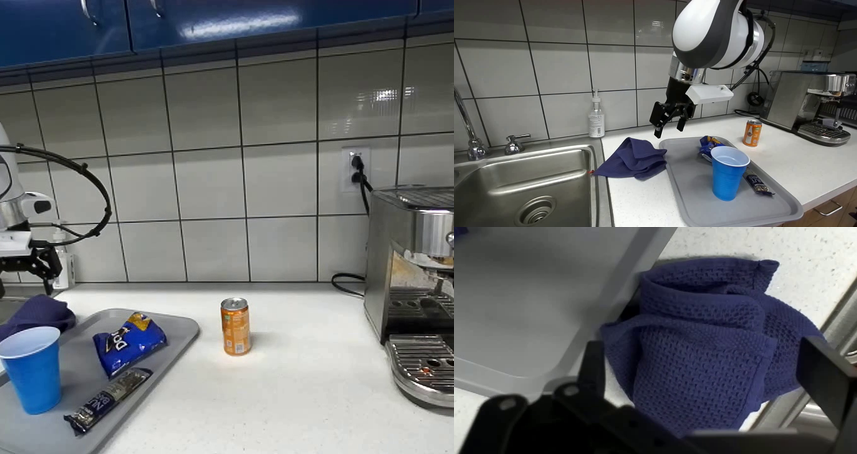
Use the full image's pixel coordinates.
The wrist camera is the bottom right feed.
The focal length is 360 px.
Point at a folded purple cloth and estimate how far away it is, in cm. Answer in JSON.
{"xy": [704, 355], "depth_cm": 26.9}
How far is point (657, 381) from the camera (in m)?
0.280
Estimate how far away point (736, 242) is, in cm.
28.7
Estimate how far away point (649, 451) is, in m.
0.080
